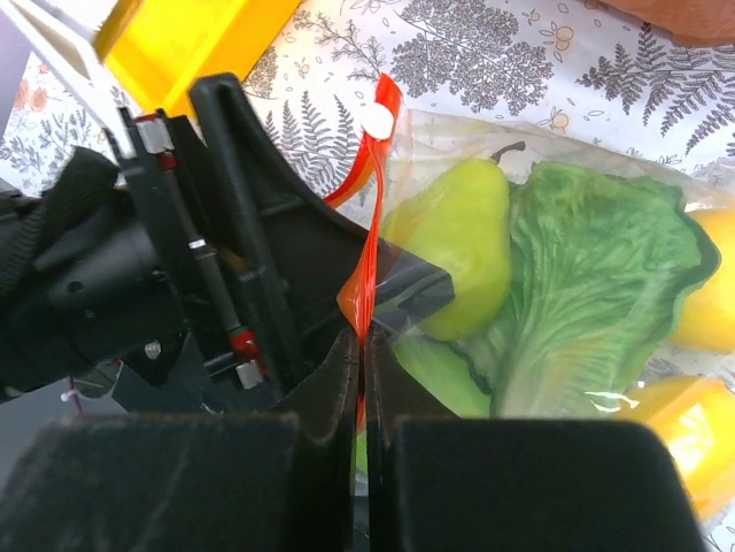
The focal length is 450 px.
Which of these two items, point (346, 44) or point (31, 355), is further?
point (346, 44)

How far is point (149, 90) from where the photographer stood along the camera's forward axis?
0.38 meters

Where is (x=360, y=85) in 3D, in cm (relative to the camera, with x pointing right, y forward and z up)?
(-0.6, 36.0, 15.6)

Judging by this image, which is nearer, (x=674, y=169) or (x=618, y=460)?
(x=618, y=460)

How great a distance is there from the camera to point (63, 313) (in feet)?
0.46

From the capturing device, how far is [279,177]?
132mm

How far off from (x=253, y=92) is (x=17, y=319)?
12.60 inches

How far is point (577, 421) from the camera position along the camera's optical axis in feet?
0.11

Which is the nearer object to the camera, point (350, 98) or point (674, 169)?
point (674, 169)

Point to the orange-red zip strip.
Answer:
[371, 230]

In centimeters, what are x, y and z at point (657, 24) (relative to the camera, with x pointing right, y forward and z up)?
(16.8, 25.8, 14.8)

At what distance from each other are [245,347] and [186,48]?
39.2 cm

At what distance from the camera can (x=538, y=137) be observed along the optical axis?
0.31 m

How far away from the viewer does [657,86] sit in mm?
283

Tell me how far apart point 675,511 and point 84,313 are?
15.9 centimetres

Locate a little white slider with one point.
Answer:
(376,122)

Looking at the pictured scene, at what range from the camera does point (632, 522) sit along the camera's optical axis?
1.16 inches

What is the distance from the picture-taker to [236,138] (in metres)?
0.12

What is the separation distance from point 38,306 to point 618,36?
1.148 feet
